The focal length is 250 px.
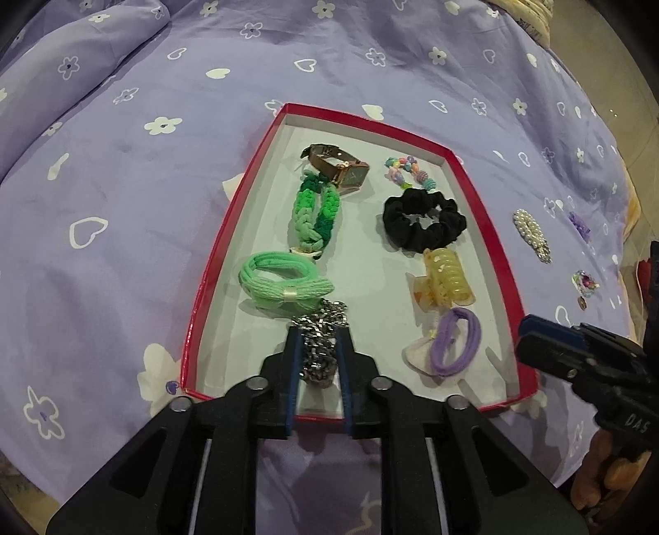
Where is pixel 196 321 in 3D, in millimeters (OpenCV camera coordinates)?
(-56, 23, 106)

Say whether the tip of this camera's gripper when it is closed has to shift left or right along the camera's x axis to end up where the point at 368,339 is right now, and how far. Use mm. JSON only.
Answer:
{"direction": "right", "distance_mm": 30}

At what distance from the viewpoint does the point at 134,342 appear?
0.11 m

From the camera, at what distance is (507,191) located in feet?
0.96

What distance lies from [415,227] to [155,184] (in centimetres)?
21.2

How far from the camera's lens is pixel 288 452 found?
9.7 centimetres

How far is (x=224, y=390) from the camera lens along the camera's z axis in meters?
0.11

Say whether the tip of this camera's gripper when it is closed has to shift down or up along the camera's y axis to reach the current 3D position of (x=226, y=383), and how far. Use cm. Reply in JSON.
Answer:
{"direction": "down", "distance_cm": 2.2}

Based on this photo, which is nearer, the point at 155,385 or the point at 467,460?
the point at 467,460

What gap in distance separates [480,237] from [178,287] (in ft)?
0.81

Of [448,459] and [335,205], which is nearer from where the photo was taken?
[448,459]

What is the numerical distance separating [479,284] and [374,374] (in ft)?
0.51

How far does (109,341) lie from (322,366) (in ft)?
0.41

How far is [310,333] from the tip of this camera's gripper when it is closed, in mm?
5

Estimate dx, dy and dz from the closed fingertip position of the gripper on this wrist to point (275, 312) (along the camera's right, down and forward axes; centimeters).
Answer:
(-2.3, -1.1, 1.0)

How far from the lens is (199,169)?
0.19 meters

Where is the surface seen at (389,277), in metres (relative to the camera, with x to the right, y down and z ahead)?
(0.049, 0.004, 0.171)

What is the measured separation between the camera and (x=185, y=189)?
174 millimetres

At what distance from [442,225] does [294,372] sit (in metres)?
0.17

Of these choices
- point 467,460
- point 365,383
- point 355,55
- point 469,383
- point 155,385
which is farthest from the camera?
point 355,55

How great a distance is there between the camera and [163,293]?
0.421 ft

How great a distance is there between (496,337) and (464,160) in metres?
0.28

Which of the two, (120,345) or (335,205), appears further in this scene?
(335,205)

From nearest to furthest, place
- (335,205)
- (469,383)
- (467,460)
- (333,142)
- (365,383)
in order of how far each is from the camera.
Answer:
(467,460)
(365,383)
(469,383)
(335,205)
(333,142)

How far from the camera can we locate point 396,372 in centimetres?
13.6

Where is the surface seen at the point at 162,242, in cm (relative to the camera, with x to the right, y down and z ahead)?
(-10.3, -1.9, 14.6)

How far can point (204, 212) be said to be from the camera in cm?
16.7
